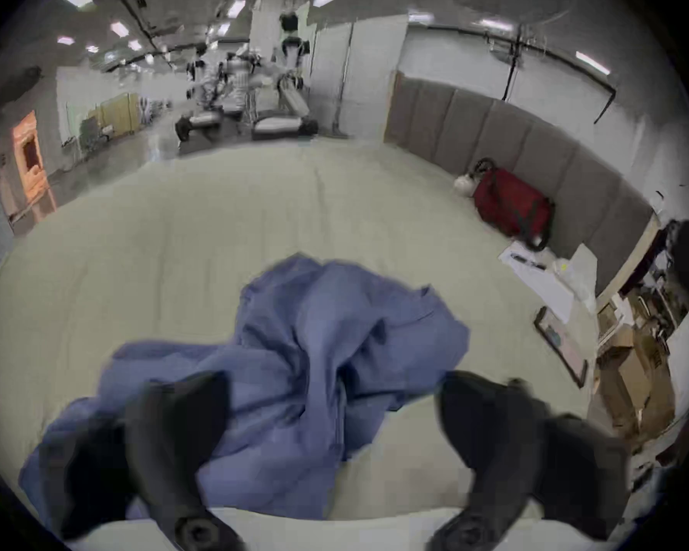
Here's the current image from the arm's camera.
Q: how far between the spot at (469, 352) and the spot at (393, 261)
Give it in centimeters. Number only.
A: 16
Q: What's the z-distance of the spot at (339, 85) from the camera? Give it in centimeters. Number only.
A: 233
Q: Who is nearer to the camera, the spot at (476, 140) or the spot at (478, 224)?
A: spot at (478, 224)
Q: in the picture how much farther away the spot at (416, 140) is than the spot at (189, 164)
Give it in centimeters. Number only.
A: 29
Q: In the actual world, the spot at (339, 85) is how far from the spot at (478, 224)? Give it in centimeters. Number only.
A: 318
